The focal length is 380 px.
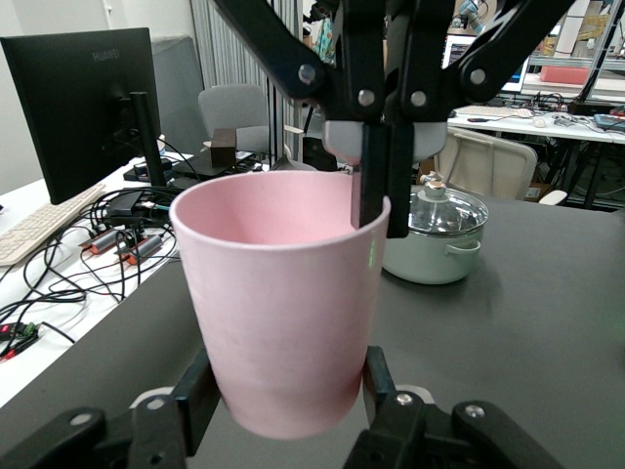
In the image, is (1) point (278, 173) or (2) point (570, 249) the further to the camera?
(2) point (570, 249)

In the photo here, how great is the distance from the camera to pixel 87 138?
0.855 m

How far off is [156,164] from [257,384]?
1023 mm

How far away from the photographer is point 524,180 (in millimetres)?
1393

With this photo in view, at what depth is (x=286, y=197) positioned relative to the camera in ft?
0.480

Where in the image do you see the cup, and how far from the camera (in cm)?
(284, 313), 9.4 cm

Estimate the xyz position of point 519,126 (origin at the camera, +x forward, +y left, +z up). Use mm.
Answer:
(2043, -1106, 610)

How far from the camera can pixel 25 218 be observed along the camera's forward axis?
1.016m

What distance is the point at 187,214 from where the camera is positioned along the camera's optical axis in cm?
12.3

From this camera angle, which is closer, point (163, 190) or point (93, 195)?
point (163, 190)

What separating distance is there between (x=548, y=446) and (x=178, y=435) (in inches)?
23.83

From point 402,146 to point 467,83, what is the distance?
3.1 cm

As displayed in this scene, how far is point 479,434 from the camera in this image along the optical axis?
0.314 feet

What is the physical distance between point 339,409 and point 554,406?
23.75 inches

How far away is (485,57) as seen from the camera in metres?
0.122

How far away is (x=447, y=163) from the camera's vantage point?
1.596m

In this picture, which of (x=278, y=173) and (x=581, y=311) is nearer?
(x=278, y=173)

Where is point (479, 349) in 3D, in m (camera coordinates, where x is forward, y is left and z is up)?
(0.671, -0.293, -0.197)
